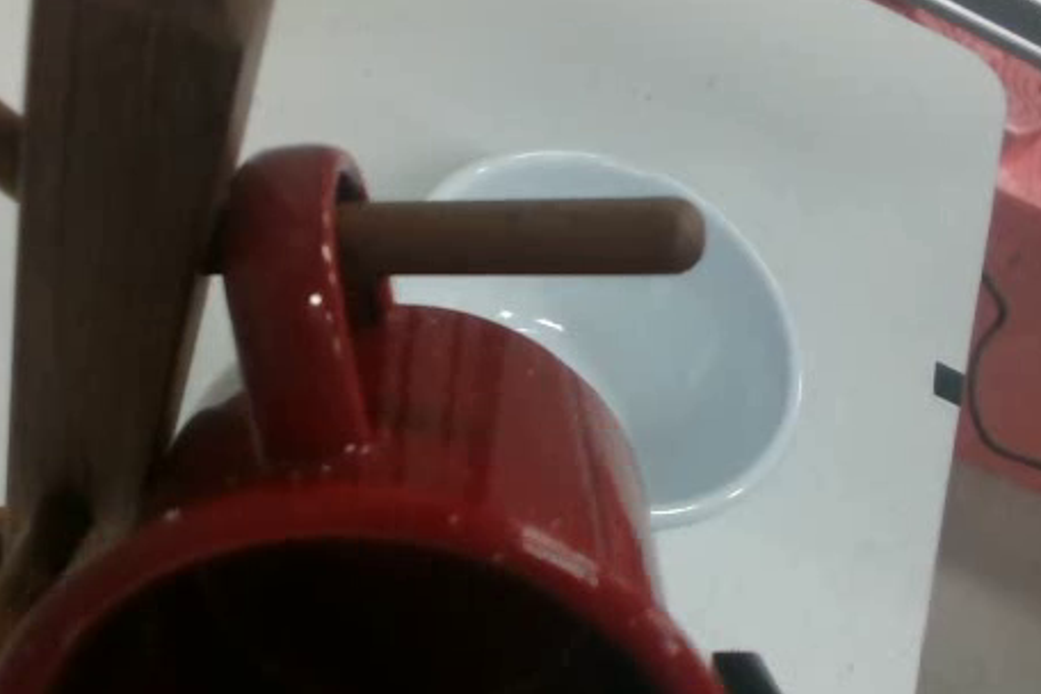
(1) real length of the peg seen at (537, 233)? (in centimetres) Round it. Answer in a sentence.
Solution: From one end to the other, the peg seen at (537, 233) is roughly 4 cm.
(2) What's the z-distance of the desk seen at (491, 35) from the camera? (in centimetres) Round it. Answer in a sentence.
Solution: As far as I can tell, the desk seen at (491, 35) is 58 cm from the camera.
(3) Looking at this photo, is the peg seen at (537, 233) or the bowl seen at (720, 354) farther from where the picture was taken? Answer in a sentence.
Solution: Checking the peg seen at (537, 233) against the bowl seen at (720, 354), the farther from the camera turns out to be the bowl.
